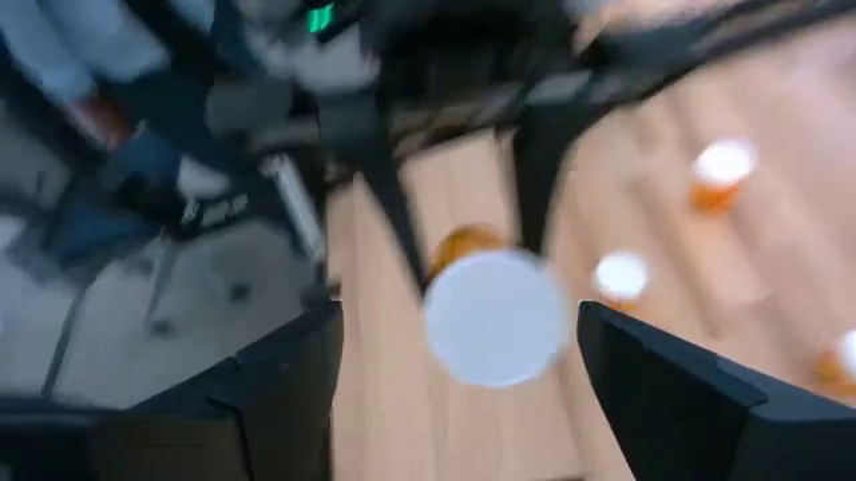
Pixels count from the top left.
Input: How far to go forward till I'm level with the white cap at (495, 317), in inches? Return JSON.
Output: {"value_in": 1.0}
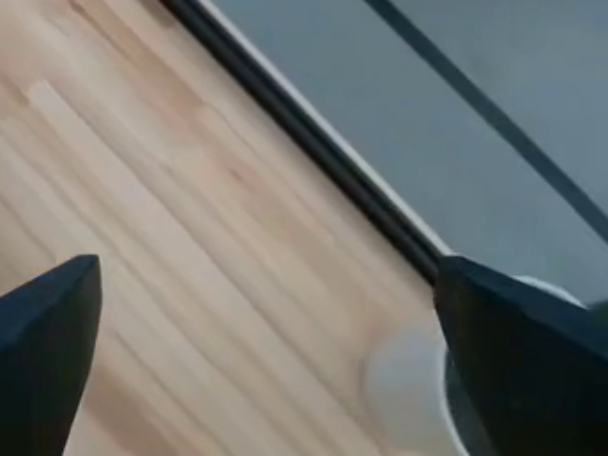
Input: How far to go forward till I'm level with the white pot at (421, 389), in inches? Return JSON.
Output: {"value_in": 7.4}
